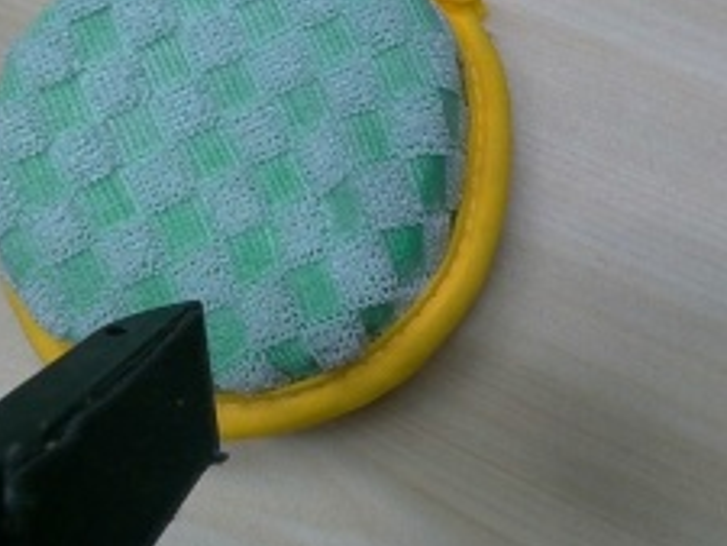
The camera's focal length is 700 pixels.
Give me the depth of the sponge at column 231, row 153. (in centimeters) 14.6 centimetres
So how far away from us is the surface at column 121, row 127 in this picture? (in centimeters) 15.2 centimetres
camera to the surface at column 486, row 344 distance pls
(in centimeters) 15.8 centimetres
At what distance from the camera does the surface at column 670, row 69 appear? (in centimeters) 16.3 centimetres
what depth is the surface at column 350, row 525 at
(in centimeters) 15.6 centimetres
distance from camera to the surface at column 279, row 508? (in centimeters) 16.0 centimetres
